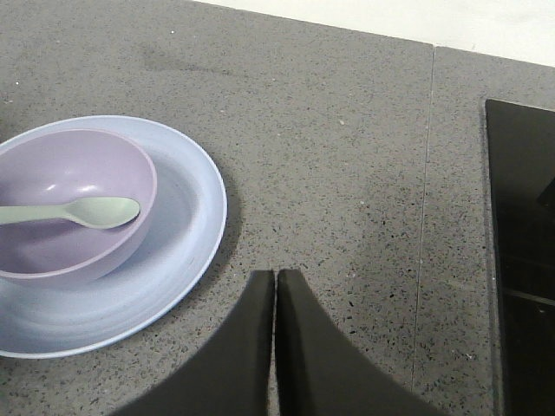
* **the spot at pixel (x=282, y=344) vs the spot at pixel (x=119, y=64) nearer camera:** the spot at pixel (x=282, y=344)
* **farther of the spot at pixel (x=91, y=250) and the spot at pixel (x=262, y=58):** the spot at pixel (x=262, y=58)
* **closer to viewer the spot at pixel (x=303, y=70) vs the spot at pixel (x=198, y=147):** the spot at pixel (x=198, y=147)
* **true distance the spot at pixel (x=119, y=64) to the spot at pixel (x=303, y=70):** 21.9 cm
